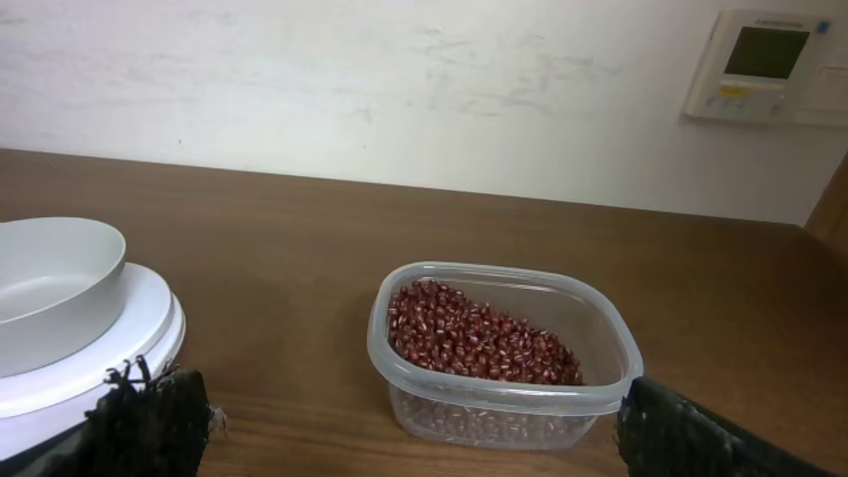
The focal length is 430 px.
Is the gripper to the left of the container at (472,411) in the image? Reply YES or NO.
YES.

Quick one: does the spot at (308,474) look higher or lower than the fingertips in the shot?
Lower.

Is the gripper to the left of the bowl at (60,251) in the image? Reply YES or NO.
NO.

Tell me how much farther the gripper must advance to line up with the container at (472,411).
108 millimeters.

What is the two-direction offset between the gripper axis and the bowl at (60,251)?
260 millimeters to the left, 65 millimeters down.

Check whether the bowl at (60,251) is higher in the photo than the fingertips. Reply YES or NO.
YES.

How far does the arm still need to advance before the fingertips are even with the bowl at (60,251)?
200 millimeters.

